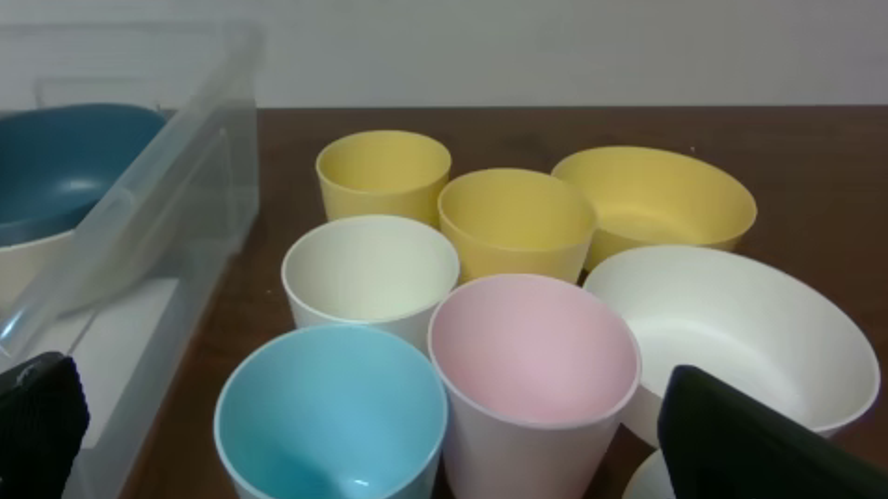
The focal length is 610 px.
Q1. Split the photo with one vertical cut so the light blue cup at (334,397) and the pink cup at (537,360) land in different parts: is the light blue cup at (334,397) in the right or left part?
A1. left

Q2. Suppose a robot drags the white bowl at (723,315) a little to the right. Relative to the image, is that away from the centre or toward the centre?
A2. away from the centre

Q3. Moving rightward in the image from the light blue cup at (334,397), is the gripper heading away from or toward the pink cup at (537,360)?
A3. toward

